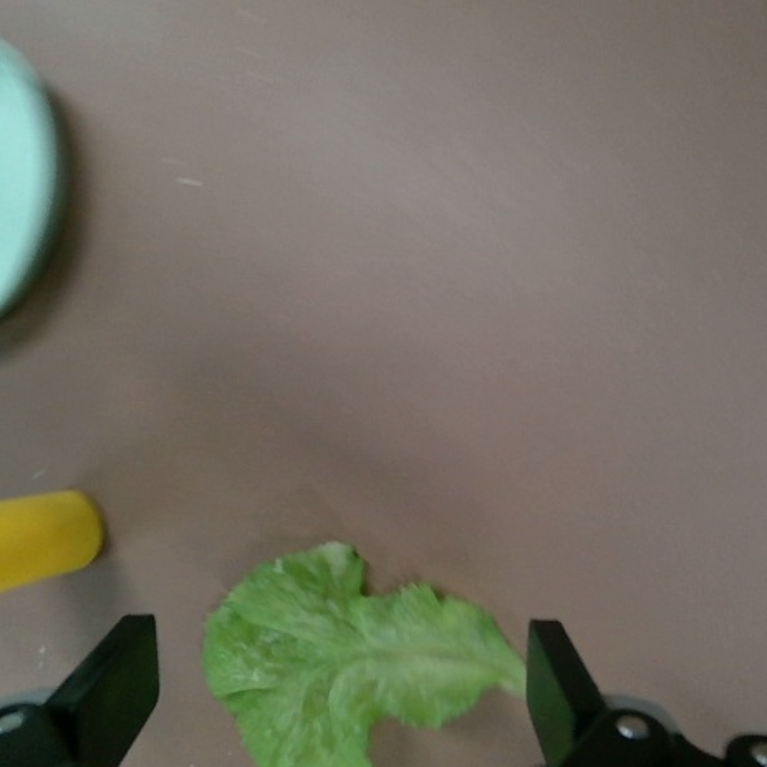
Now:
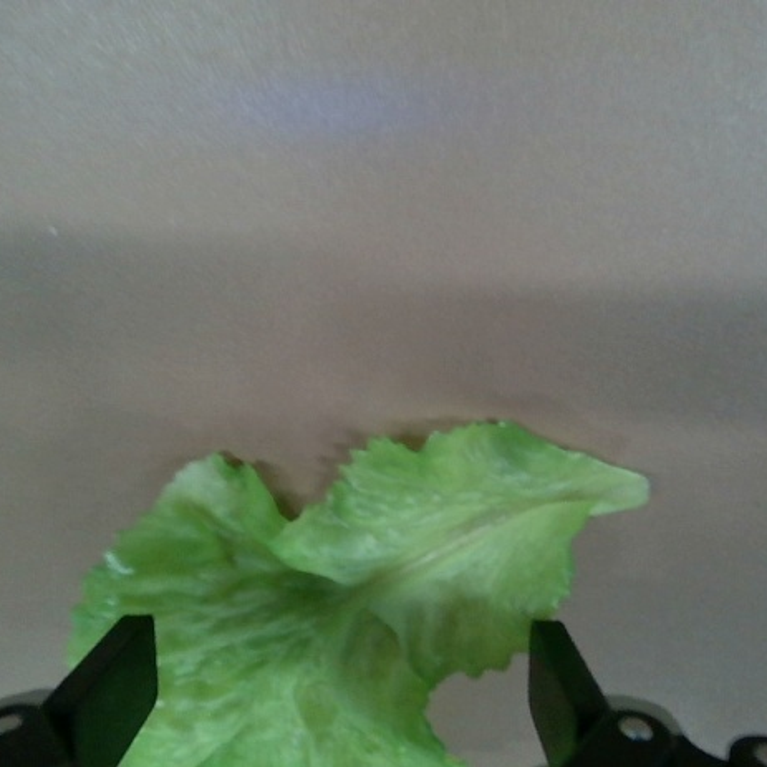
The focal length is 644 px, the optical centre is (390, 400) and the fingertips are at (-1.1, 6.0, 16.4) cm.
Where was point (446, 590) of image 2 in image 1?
[413, 677]
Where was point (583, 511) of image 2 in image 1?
[497, 679]
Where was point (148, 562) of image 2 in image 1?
[292, 573]
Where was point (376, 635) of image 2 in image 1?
[367, 680]
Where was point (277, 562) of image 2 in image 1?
[344, 612]
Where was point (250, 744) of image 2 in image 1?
[269, 700]
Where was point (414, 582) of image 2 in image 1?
[401, 664]
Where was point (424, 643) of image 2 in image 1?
[389, 696]
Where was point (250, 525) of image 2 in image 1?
[344, 587]
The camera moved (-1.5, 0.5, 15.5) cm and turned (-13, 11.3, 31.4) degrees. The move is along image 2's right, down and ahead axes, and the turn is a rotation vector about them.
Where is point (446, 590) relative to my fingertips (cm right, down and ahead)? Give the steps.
Same point in image 1: (413, 677)
Lens distortion: small
Without the rotation = (413, 677) rotated by (13, -11.3, -31.4) degrees = (388, 506)
Parallax in y = 506 - 590 = -84 px
Pixels from centre = 506 - 400 = 106 px
Depth = (focal length · move down - pixels from centre · move ahead) / parallax = (644 · 0.5 - 106 · 15.5) / (-84) = (322 - 1643) / (-84) = -1321 / (-84) = 15.7 cm
Right of the camera = (x - centre x) · depth / focal length = (446 - 390) · 15.7 / 644 = 1.4 cm
Down from the camera = (y - centre y) · depth / focal length = (590 - 400) · 15.7 / 644 = 4.6 cm
From the fingertips = (right, down, depth) - fingertips = (1.4, 4.6, 15.7) - (-1.1, 6.0, 16.4) = (2.5, -1.4, -0.7) cm
Between the fingers? maybe
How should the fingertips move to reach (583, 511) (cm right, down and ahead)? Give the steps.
Same point in image 1: (497, 679)
Lens distortion: small
Without the rotation = (497, 679) rotated by (13, -11.3, -31.4) degrees = (453, 465)
Parallax in x = 453 - 583 = -130 px
Pixels from centre = 453 - 390 = 63 px
Depth = (focal length · move right - pixels from centre · move ahead) / parallax = (644 · (-1.5) - 63 · 15.5) / (-130) = (-966 - 976.5) / (-130) = -1942.5 / (-130) = 14.9 cm
Right of the camera = (x - centre x) · depth / focal length = (583 - 390) · 14.9 / 644 = 4.5 cm
Down from the camera = (y - centre y) · depth / focal length = (511 - 400) · 14.9 / 644 = 2.6 cm
From the fingertips = (right, down, depth) - fingertips = (4.5, 2.6, 14.9) - (-1.1, 6.0, 16.4) = (5.6, -3.4, -1.5) cm
Between the fingers? no
